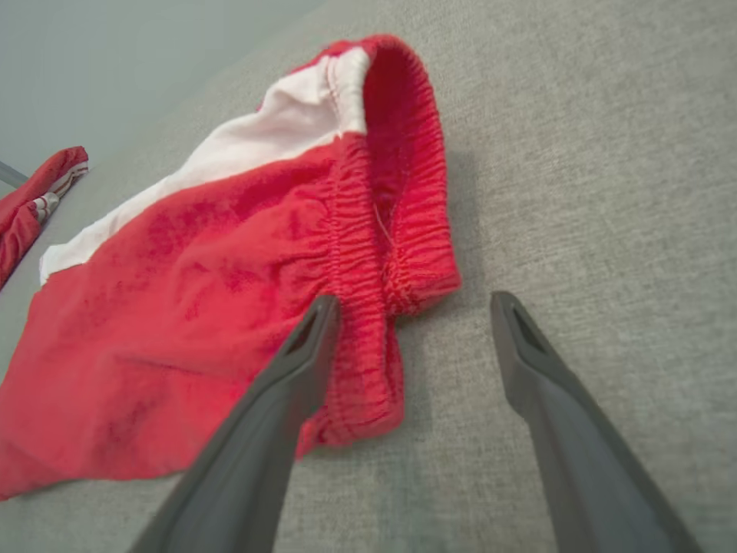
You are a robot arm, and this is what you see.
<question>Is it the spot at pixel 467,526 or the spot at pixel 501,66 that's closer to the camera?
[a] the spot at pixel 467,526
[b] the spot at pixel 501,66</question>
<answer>[a]</answer>
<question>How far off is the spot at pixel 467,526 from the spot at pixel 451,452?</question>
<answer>0.7 inches.</answer>
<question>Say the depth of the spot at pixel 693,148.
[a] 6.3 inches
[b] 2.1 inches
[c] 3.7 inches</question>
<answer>[c]</answer>
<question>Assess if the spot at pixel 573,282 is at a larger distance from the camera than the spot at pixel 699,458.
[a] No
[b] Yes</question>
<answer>[b]</answer>
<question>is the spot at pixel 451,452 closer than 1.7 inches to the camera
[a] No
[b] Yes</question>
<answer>[a]</answer>
